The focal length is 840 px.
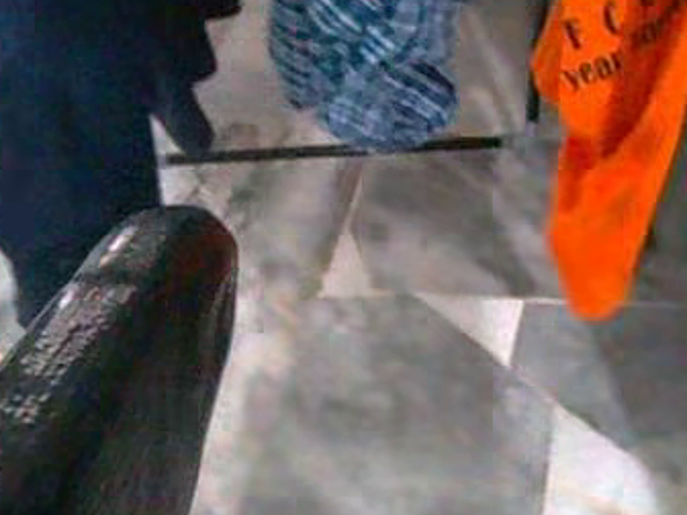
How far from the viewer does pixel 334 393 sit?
36.28 inches

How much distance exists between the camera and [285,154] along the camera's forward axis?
1.12 meters

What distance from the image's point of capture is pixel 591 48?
64.9 cm

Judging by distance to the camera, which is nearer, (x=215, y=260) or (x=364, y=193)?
(x=215, y=260)

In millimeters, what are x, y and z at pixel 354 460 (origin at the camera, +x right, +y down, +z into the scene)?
(14, 207, 874)

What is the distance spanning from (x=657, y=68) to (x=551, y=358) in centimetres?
42.9

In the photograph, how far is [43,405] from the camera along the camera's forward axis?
68mm

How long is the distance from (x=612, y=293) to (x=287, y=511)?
0.38m

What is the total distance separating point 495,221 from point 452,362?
0.22 meters

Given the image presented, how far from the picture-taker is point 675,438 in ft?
2.92

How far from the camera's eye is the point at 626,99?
654 millimetres

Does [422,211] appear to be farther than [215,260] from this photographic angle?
Yes

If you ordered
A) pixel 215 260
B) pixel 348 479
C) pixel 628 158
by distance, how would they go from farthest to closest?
1. pixel 348 479
2. pixel 628 158
3. pixel 215 260

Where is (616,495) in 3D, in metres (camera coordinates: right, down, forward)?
(0.282, 0.246, 0.853)

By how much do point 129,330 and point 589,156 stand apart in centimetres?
68.5

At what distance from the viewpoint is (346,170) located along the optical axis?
1.12 meters

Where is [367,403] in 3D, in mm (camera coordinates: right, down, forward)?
(27, 156, 913)

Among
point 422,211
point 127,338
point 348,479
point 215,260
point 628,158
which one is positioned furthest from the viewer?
point 422,211

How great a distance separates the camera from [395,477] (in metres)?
0.86

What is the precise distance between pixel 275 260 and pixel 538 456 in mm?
384

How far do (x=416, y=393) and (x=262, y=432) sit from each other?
16.8 cm

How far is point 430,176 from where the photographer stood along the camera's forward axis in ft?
3.66
